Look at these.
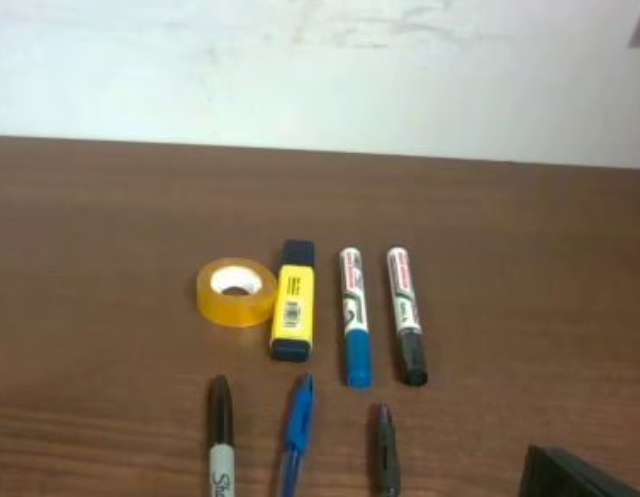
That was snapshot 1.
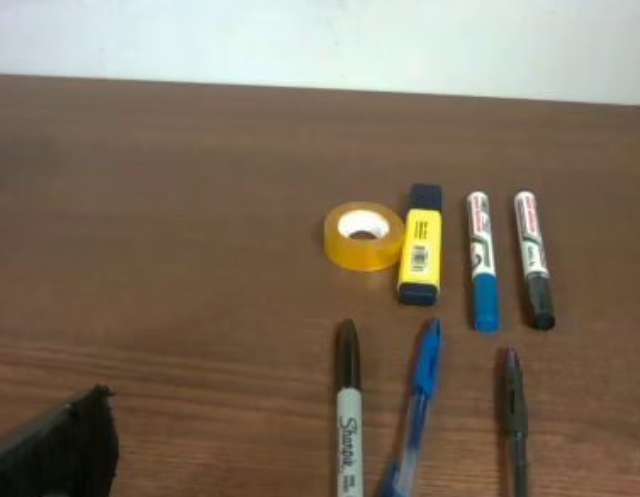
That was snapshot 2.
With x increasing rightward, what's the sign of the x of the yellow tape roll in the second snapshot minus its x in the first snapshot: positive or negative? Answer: positive
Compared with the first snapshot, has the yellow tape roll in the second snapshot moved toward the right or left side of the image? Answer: right
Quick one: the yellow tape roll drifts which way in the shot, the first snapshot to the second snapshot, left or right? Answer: right
